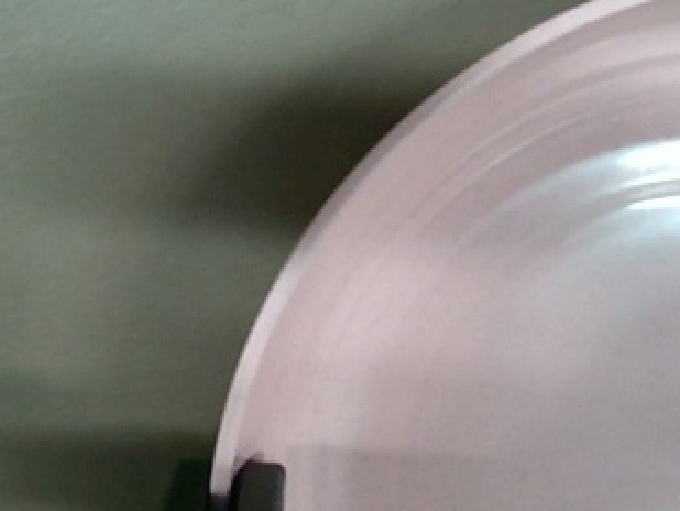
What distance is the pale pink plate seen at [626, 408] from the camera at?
About 7.1 inches
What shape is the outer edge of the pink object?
Its outer edge is curved, like part of a circle.
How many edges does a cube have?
12 edges
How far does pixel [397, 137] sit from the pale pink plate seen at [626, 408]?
About 3.0 inches
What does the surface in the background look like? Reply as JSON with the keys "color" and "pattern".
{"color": "grayish green", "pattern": "plain"}
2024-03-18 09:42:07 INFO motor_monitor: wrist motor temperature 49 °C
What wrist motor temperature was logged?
49 °C
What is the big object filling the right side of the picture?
A pale pink plate or dish
